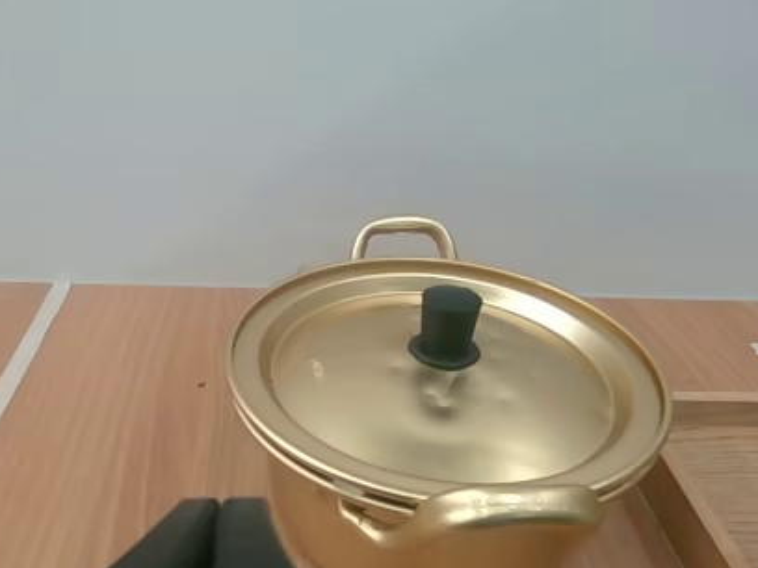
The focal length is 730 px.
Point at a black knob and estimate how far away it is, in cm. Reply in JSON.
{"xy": [443, 344], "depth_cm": 27.5}
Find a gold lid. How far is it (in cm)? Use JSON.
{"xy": [560, 403], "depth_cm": 26.8}
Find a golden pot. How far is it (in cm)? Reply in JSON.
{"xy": [452, 413], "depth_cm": 25.8}
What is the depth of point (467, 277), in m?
0.348
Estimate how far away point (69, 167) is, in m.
0.447
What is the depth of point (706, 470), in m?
0.337
